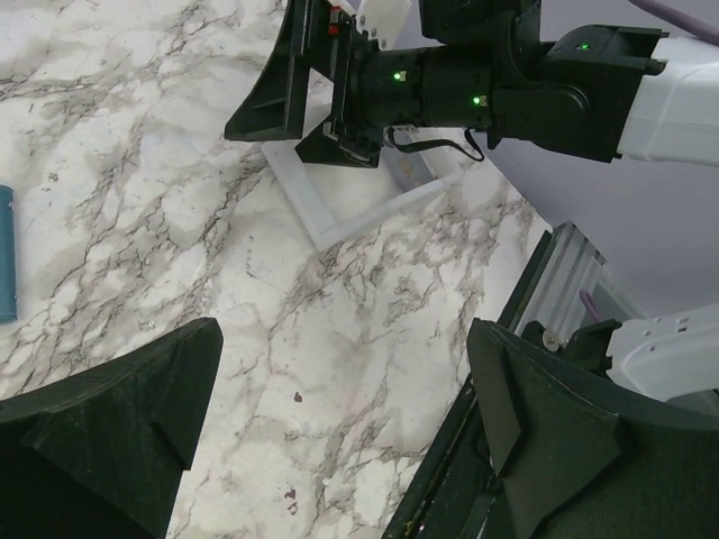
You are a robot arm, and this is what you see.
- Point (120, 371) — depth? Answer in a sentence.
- I'd say 9.6 cm.
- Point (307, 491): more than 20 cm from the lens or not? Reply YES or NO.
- YES
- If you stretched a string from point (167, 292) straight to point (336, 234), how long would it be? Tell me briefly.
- Somewhere around 16.6 cm.
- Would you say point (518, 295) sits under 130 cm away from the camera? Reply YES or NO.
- YES
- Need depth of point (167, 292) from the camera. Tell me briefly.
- Roughly 37.3 cm from the viewpoint.
